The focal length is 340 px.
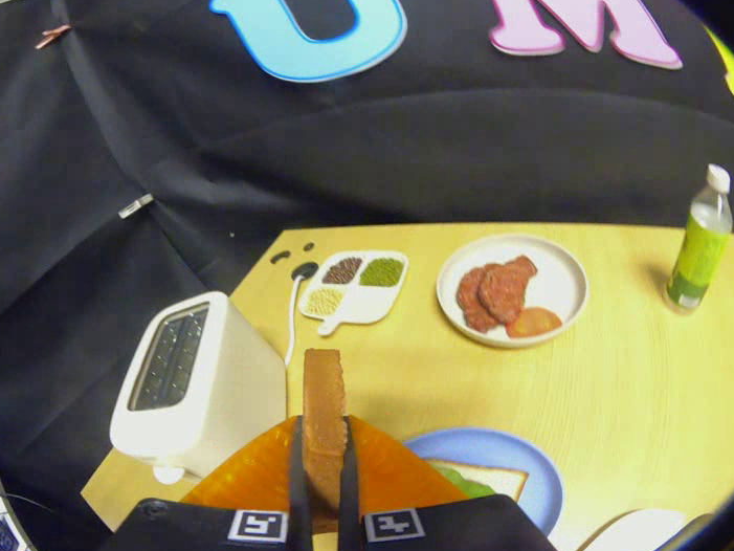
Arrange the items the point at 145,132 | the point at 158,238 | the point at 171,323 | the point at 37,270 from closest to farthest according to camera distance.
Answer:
1. the point at 171,323
2. the point at 37,270
3. the point at 145,132
4. the point at 158,238

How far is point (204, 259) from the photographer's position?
92.0cm

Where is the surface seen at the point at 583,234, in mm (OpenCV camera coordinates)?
(361, -80, 485)

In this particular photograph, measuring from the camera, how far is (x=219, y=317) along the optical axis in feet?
1.031

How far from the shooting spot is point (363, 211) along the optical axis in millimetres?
704

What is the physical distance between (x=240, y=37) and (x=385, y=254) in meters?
0.552

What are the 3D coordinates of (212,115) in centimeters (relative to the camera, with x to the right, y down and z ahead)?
(-32.9, -41.1, 62.6)

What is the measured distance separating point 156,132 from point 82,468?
1.074m

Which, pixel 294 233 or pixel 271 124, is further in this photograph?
pixel 294 233

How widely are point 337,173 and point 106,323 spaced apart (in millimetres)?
706

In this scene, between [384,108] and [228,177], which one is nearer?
[384,108]

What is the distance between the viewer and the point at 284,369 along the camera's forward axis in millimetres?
407

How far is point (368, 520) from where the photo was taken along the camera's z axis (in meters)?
0.062

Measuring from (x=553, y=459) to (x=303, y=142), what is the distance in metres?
0.695

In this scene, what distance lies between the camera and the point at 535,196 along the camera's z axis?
1.776 feet

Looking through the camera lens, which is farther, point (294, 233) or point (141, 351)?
point (294, 233)

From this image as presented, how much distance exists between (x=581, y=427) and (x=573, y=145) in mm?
467

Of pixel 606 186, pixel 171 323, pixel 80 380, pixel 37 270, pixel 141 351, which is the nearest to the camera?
pixel 141 351

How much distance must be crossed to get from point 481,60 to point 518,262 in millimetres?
356

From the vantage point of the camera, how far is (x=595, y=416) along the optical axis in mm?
266

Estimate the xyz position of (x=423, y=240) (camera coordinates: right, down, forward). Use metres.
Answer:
(0.099, -0.070, 0.589)

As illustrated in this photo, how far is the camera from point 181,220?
0.843 meters

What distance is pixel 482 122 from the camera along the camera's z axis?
1.586 ft
